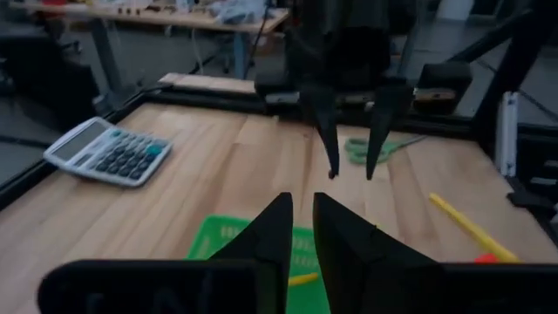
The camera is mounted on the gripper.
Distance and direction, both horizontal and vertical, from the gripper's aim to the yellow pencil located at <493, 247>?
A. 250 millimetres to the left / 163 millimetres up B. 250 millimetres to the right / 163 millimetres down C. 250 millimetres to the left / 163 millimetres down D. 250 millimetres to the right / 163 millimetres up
B

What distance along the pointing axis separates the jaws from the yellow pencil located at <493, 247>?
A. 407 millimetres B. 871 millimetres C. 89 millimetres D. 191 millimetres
D

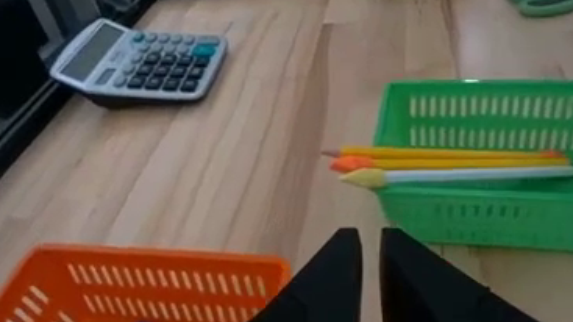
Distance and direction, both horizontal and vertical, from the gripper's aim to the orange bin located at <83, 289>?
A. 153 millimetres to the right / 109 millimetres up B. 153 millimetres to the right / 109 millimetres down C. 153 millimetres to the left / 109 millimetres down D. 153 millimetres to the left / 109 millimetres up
C

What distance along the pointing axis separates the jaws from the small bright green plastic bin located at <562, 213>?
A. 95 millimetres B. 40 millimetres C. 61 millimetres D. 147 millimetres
D

